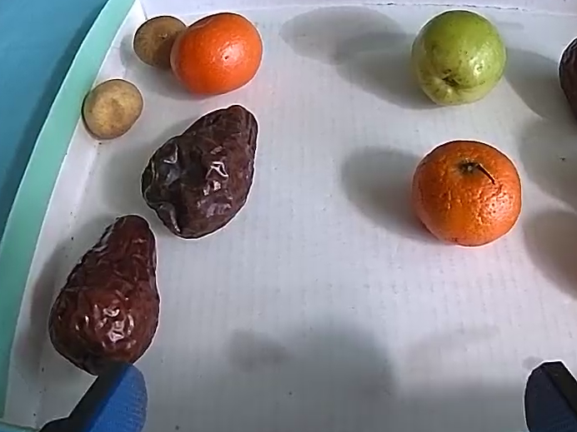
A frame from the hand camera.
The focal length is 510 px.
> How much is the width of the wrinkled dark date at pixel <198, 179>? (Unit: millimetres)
31 millimetres
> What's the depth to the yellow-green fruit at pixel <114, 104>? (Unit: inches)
7.5 inches
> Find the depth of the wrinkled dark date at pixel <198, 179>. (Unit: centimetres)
15.3 centimetres
